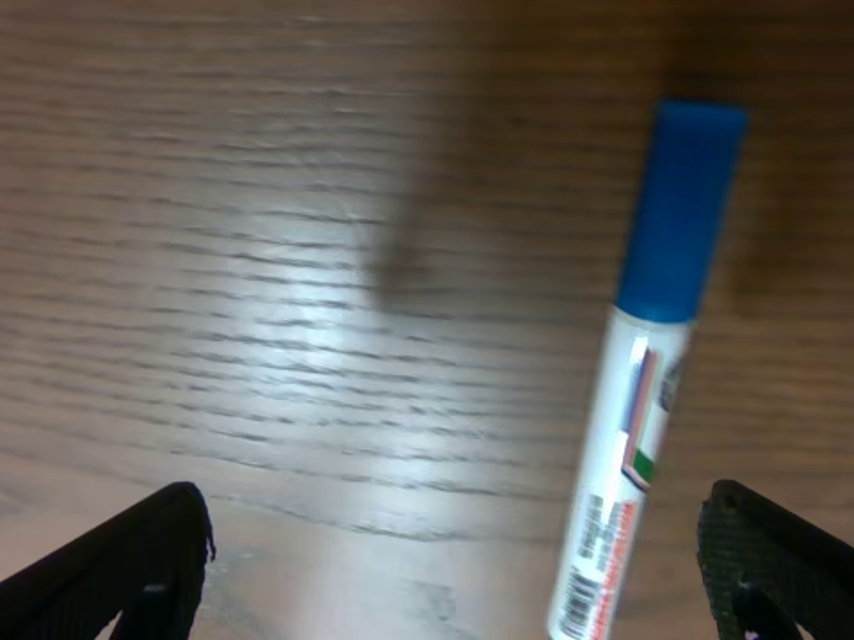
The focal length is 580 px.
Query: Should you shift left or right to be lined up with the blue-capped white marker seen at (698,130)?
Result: I'm going with right.
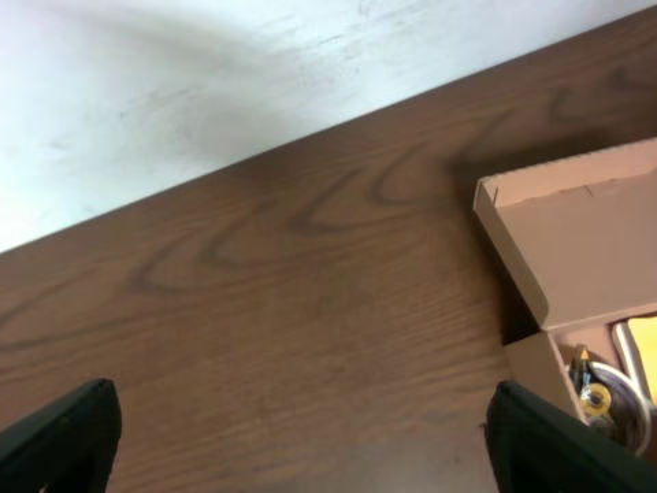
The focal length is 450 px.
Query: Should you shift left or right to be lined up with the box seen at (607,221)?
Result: I'm going with right.
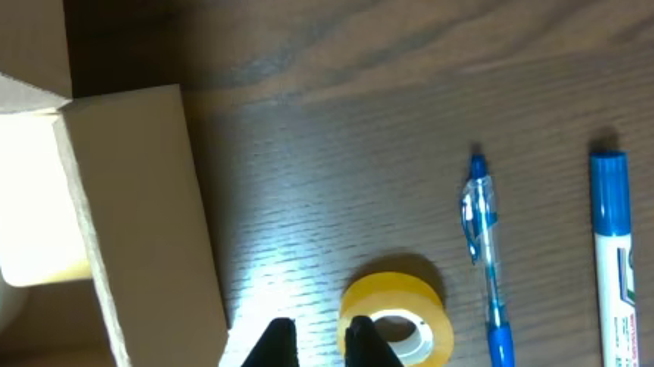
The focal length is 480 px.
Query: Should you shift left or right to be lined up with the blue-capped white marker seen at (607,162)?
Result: I'm going with right.
